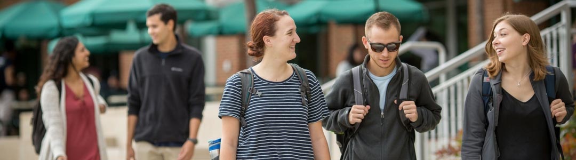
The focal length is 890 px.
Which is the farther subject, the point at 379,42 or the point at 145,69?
the point at 145,69

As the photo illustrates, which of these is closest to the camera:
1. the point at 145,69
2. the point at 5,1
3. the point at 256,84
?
the point at 256,84

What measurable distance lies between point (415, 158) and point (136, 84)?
9.21 feet

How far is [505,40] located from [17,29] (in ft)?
50.6

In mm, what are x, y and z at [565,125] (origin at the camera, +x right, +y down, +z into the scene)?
(2494, 406, 7977)

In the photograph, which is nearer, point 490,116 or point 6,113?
point 490,116

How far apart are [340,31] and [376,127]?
45.9 ft

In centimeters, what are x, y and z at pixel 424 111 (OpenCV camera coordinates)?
(77, 18, 503)

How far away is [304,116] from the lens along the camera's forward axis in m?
4.78

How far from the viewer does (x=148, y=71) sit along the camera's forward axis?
7035 millimetres

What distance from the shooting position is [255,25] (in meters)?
4.80

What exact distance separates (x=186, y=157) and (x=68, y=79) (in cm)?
125

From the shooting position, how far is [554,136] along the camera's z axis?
5078 mm

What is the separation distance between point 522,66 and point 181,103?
2879 millimetres

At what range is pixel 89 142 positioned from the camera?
23.4ft

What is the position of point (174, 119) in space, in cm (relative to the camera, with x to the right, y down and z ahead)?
(-90, 31, 699)

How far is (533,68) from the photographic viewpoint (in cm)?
517

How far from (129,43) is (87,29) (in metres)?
3.86

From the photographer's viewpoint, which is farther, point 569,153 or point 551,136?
point 569,153

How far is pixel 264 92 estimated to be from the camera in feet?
15.5

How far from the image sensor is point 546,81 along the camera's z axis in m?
5.16

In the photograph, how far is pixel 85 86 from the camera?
289 inches

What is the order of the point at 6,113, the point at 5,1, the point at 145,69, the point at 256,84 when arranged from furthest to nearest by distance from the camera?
the point at 5,1, the point at 6,113, the point at 145,69, the point at 256,84
